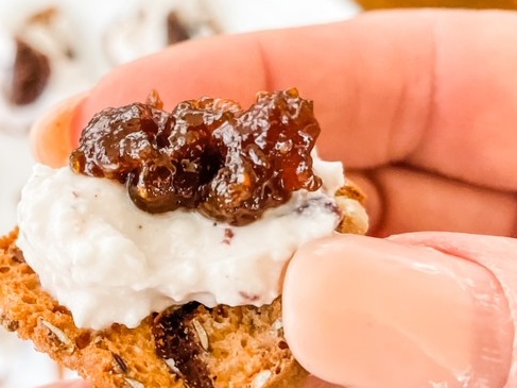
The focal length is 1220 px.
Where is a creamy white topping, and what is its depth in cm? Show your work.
Position in the image: (158, 247)
Edge pixels: (22, 249), (332, 231)
Size in the image = √((332 − 22)² + (249 − 231)²) = 311 px
Real size ≈ 3.4 cm
Distance = focal length × real size ÷ size in the image = 1220 × 3.4 ÷ 311 = 13.3 cm
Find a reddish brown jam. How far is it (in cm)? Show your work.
Position in the image: (206, 154)
Edge pixels: (72, 154), (312, 152)
Size in the image = √((312 − 72)² + (154 − 152)²) = 240 px
Real size ≈ 2.6 cm
Distance = focal length × real size ÷ size in the image = 1220 × 2.6 ÷ 240 = 13.2 cm
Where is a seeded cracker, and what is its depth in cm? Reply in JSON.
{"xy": [139, 353], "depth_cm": 14.2}
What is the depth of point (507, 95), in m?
0.177
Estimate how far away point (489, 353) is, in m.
0.125
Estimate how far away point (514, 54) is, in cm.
17.7
